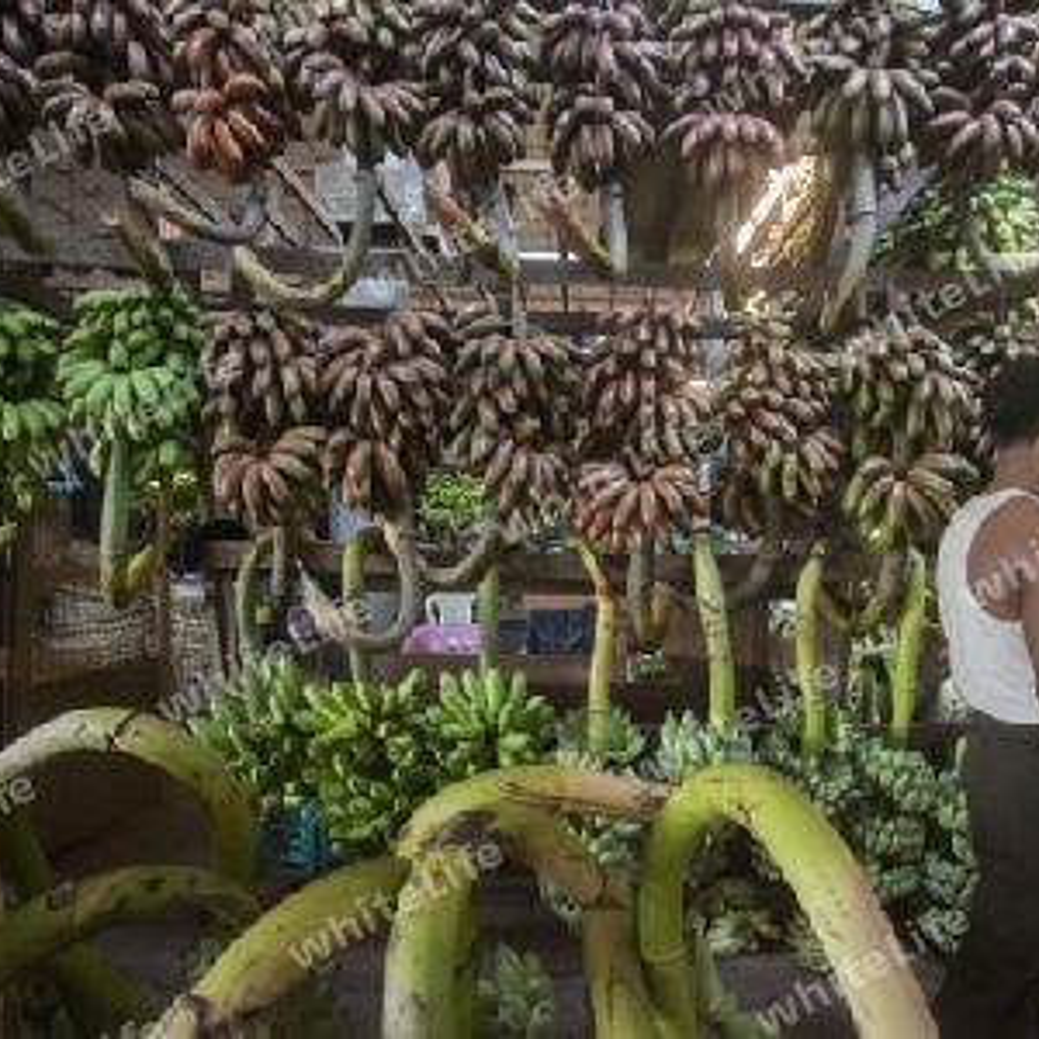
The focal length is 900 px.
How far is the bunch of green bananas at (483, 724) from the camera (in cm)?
221.3
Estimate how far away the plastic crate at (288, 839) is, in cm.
231.9
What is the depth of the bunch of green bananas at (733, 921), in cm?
220.7
